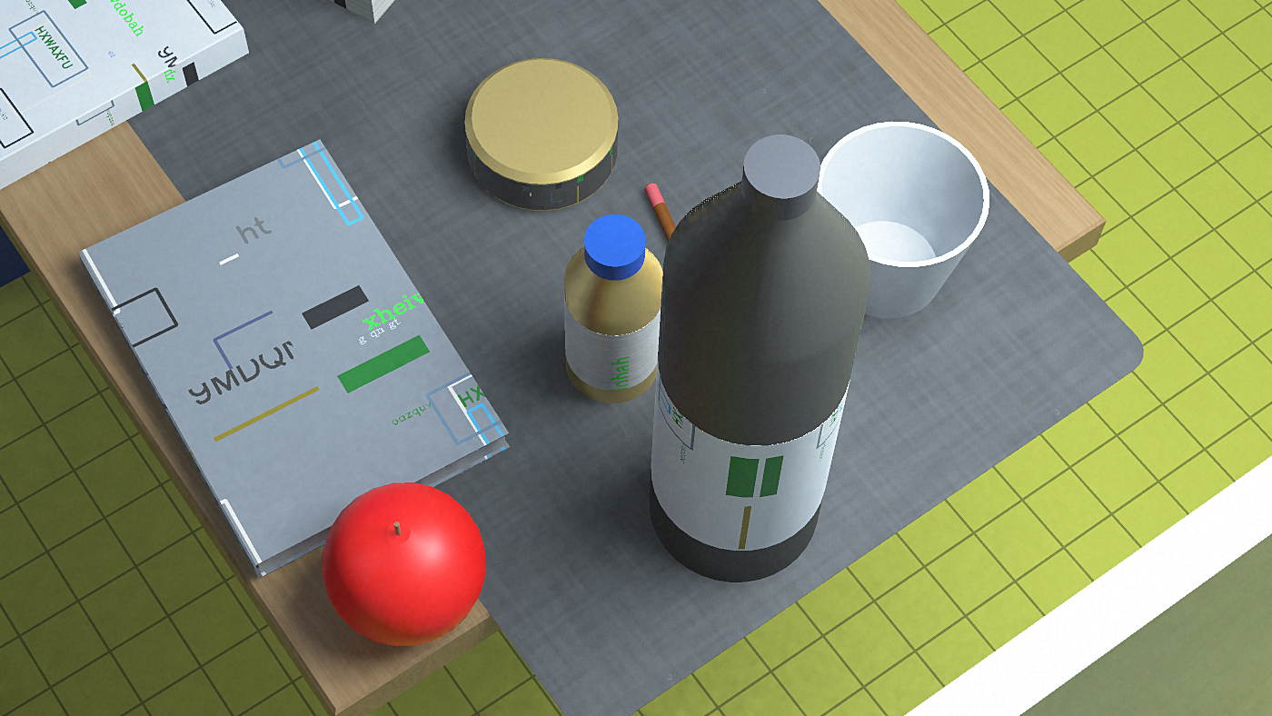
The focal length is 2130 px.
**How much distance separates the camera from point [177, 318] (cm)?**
113.0cm

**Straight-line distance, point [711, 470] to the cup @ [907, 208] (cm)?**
26.4cm

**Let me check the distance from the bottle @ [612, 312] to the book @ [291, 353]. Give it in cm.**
18.5cm

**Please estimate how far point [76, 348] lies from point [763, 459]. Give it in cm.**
114.1cm

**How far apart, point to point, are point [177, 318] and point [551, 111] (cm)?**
23.3cm

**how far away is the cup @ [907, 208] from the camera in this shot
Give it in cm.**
117.3cm

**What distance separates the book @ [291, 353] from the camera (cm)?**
112.1cm

